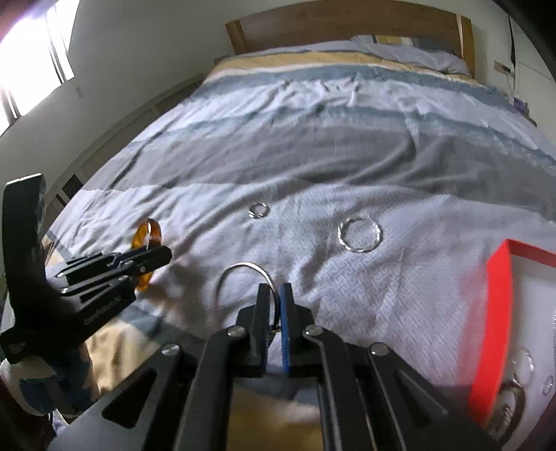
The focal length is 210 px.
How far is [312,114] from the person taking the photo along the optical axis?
354mm

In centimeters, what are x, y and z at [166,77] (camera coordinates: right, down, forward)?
(-88.1, -127.4, 121.6)

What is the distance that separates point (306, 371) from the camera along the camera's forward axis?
0.216 feet

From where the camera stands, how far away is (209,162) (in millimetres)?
319

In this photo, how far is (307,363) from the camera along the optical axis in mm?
66

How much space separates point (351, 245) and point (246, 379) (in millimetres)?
132

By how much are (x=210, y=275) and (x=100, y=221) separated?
1.020 feet

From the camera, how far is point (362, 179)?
0.21m

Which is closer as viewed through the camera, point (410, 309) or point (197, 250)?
point (410, 309)

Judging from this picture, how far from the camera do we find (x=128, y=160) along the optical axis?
19.37 inches

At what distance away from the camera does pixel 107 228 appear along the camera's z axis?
0.933ft

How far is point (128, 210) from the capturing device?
295 millimetres

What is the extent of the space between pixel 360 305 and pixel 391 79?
75.7 centimetres

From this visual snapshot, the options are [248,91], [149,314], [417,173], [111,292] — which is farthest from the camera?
[248,91]

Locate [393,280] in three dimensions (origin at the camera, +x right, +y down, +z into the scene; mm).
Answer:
(90, 36, 142)

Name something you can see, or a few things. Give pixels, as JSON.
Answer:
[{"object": "small ring", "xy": [259, 211]}, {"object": "red box", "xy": [497, 312]}, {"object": "twisted ring", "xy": [360, 233]}, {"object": "thin silver bangle", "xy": [243, 269]}]

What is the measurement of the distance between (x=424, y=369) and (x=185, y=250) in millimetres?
236

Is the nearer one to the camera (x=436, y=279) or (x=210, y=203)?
(x=436, y=279)
